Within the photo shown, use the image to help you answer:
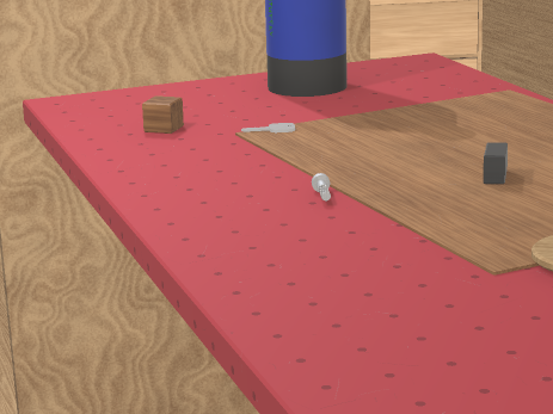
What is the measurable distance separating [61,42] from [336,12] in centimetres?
42.6

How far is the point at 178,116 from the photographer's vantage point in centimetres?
135.8

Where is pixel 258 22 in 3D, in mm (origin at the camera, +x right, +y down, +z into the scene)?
(-24, -245, 1808)

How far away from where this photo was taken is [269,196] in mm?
1144

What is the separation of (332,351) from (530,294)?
0.16 m

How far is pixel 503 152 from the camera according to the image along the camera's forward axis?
1.15m

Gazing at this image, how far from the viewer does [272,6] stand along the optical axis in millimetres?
1462

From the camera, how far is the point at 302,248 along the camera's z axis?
1019 mm

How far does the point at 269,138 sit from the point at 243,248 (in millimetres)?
301

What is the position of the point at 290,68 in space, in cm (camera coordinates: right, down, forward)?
(1.5, -14.9, 147.0)

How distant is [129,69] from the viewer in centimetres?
176.3

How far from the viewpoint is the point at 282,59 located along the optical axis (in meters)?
1.47

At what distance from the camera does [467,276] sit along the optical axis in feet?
3.14

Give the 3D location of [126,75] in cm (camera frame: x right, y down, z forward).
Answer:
(-19.6, -17.1, 176.4)

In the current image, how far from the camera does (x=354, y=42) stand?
186.5 cm
